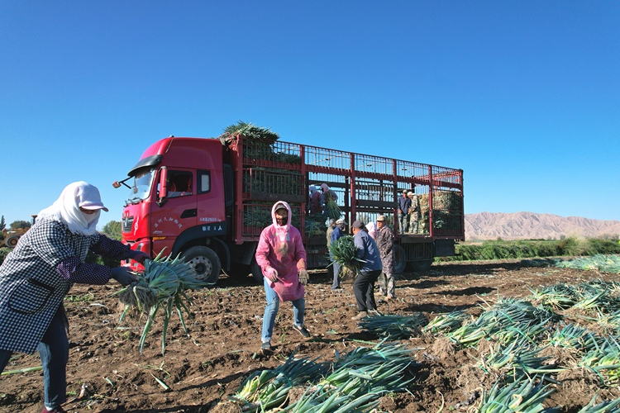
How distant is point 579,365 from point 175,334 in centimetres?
446

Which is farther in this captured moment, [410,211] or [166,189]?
[410,211]

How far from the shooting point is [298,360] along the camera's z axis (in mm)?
3094

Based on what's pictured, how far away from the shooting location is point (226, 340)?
195 inches

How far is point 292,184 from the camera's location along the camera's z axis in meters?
10.4

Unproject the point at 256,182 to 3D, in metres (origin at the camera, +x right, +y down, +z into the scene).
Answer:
(-1.31, -0.60, 9.77)

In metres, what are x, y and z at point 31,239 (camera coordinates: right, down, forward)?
(-1.90, 0.23, 2.72)

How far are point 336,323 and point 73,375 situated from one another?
10.8 ft

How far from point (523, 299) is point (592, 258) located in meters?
12.9

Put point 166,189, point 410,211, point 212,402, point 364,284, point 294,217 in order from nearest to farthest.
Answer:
1. point 212,402
2. point 364,284
3. point 166,189
4. point 294,217
5. point 410,211

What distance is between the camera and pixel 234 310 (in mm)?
6723

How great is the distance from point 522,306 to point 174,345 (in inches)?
162

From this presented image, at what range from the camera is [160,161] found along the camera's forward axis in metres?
8.70

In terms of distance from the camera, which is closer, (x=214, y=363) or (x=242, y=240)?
(x=214, y=363)

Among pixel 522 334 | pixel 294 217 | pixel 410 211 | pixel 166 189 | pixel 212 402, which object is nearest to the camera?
pixel 212 402

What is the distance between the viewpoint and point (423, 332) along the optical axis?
14.9 feet

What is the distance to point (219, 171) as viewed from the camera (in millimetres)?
9383

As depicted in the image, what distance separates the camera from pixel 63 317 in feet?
9.87

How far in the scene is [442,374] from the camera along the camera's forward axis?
336 cm

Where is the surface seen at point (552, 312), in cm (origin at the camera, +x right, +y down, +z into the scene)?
(301, 132, 493)

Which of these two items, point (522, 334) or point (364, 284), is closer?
point (522, 334)

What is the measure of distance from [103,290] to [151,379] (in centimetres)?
630

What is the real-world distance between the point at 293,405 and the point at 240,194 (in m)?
7.41
